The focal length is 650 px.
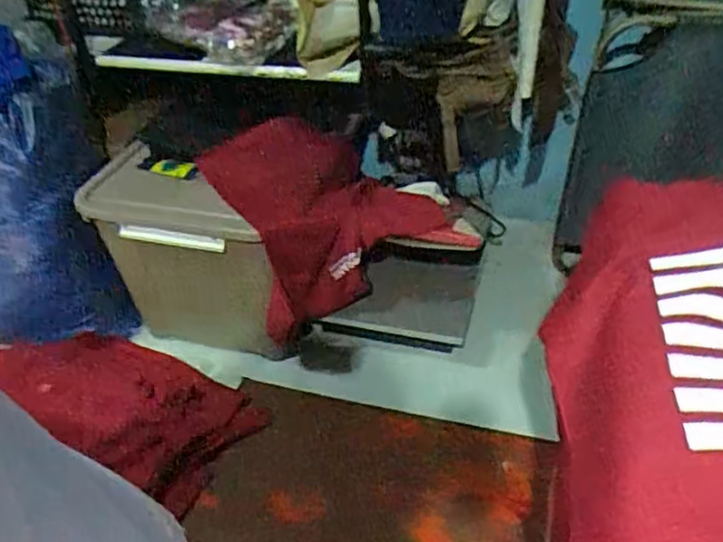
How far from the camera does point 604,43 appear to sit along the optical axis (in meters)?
1.461

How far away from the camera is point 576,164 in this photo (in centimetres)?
178.1

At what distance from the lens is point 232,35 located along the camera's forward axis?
134.6 centimetres

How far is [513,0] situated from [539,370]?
0.776 m

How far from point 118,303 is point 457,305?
30.35 inches

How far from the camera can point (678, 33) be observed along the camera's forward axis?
146.1 centimetres

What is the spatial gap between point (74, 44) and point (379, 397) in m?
1.044

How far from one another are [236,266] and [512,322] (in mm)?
620

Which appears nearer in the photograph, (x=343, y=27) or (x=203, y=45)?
(x=343, y=27)

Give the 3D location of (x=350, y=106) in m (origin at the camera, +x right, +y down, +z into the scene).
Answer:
(-0.023, -0.347, 1.420)

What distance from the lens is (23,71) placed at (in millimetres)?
1367

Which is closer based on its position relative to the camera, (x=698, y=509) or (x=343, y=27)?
(x=698, y=509)

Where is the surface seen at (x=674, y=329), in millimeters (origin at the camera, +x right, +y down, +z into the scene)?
(267, 51, 558)

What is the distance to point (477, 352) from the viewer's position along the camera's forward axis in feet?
4.939

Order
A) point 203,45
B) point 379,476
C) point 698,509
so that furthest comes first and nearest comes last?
point 203,45
point 379,476
point 698,509

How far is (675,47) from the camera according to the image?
4.879 ft

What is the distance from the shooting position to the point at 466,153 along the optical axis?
1768 mm

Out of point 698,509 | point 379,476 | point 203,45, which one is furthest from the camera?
point 203,45

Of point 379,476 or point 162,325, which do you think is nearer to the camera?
point 379,476

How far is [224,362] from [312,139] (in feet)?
1.822

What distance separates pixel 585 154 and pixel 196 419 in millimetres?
1183

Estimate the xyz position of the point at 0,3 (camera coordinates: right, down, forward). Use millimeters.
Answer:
(-853, -629, 1597)

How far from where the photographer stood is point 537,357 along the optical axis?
1.473 metres
